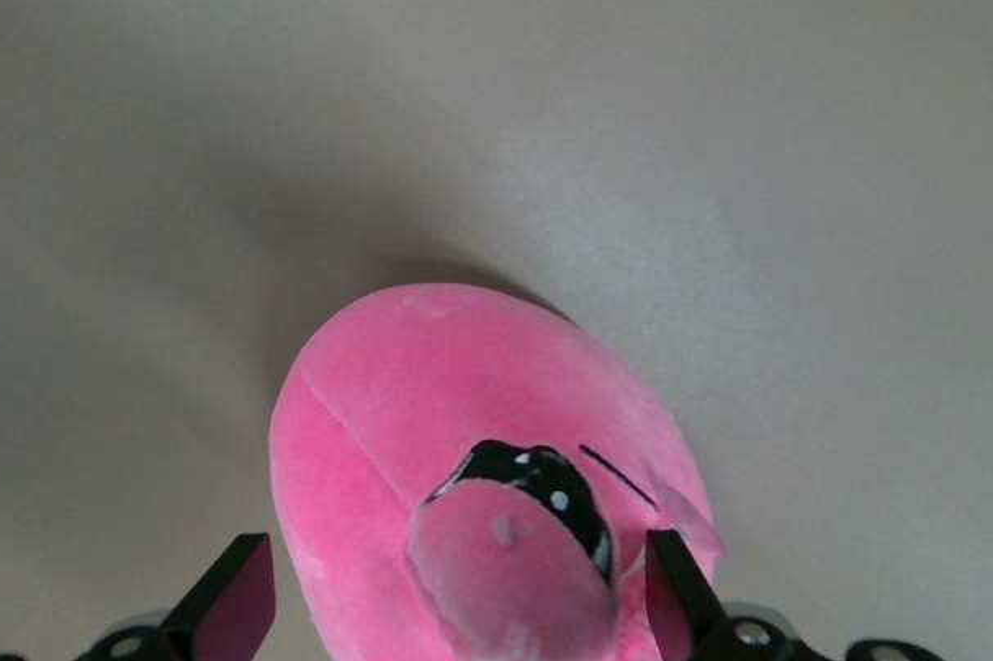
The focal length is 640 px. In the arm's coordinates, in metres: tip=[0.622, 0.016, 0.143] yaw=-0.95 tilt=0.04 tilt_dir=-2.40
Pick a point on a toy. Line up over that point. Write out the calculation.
Toy: at (465, 473)
Going straight down, the gripper lands at: (460, 538)
Error right in the image ≈ 0.000 m
Error up in the image ≈ 0.009 m
Image right, in the arm's axes = (cos(yaw), sin(yaw)) = (cos(-0.95), sin(-0.95)) = (0.582, -0.813)
Image up, in the arm's axes = (-sin(yaw), cos(yaw)) = (0.813, 0.582)
Move = error right × image right + error up × image up = 0.000 × (0.582, -0.813) + 0.009 × (0.813, 0.582) = (0.007, 0.005) m
Target = tip + move = (0.622, 0.016) + (0.007, 0.005) = (0.629, 0.021) m
Length of the move = √(0.007² + 0.005²) = 0.009 m
Lined up before the move (within 0.02 m)? 0.009 < 0.02, so yes
